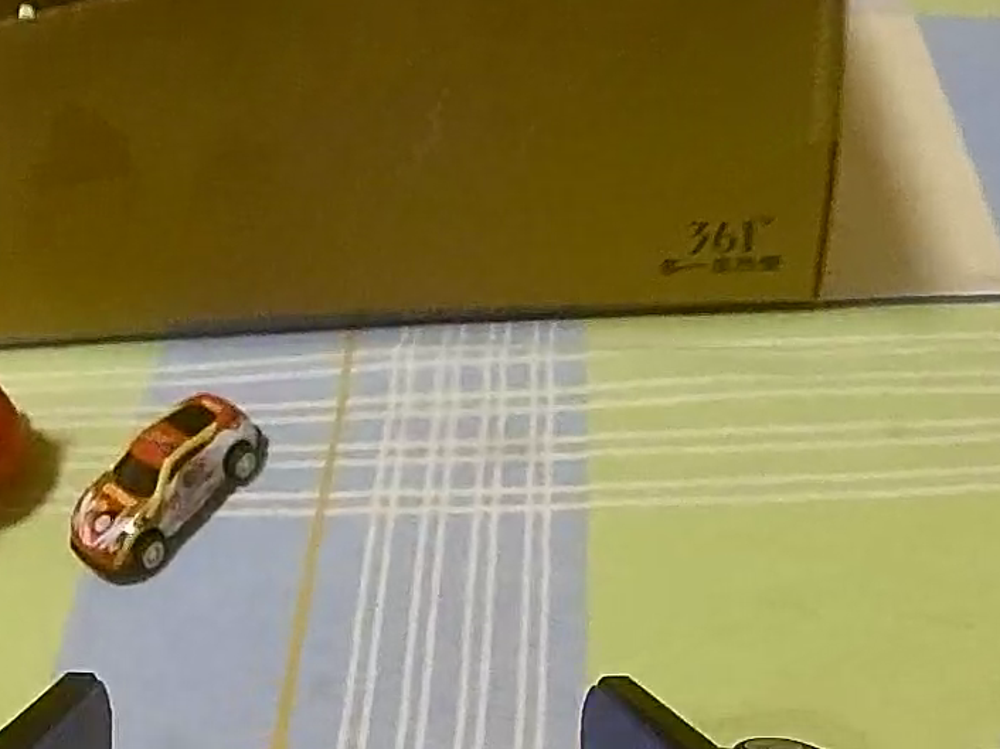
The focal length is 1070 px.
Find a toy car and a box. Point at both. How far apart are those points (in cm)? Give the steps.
Toy car: at (165, 482), depth ≈ 30.3 cm
Box: at (347, 159), depth ≈ 29.0 cm
Difference across the image ≈ 10.4 cm
Depth difference = 30.3 − 29.0 = 1.3 cm
Total distance = √(difference across the image² + depth difference²) = √(10.4² + 1.3²) = 10.5 cm
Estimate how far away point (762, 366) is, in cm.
30.1
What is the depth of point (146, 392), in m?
0.35
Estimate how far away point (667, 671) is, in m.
0.25
